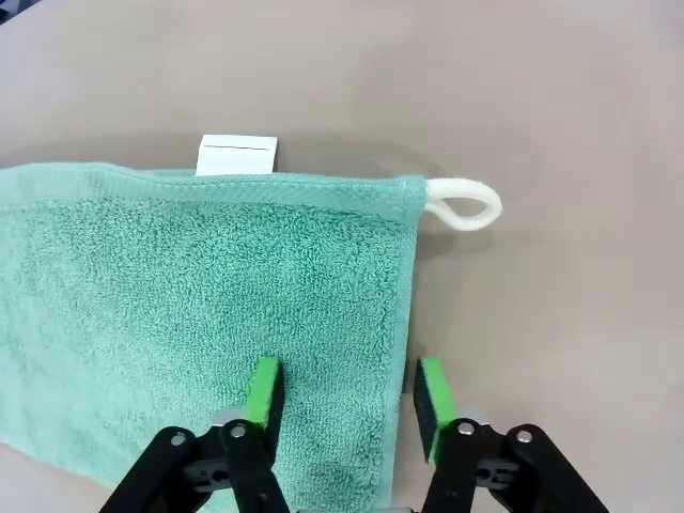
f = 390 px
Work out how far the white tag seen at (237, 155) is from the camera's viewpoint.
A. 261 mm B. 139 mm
B.
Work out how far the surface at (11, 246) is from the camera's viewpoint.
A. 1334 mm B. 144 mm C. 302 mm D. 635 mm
B.
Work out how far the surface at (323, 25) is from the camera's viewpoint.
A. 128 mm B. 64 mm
A.
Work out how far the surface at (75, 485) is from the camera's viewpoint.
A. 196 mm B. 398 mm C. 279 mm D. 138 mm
A.
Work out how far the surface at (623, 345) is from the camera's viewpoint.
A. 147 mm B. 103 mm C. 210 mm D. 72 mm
A.
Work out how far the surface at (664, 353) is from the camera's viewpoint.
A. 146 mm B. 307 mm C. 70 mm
A.
